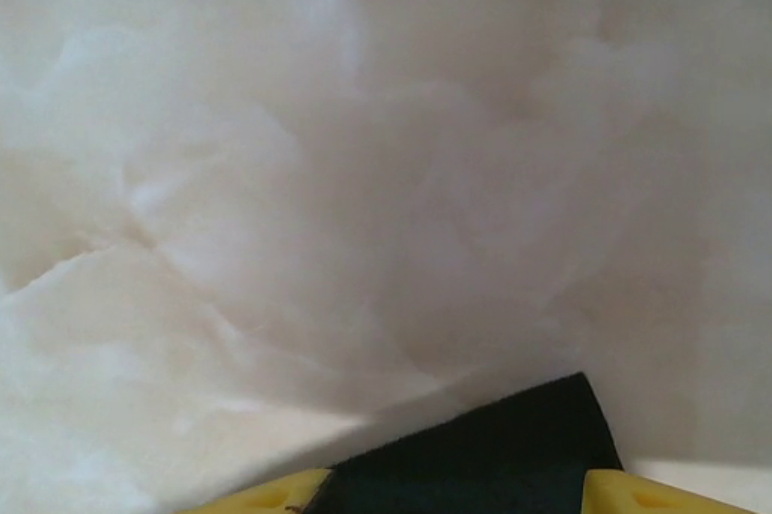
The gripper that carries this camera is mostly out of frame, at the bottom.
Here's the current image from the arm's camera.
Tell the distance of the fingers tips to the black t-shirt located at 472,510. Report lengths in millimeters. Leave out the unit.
12
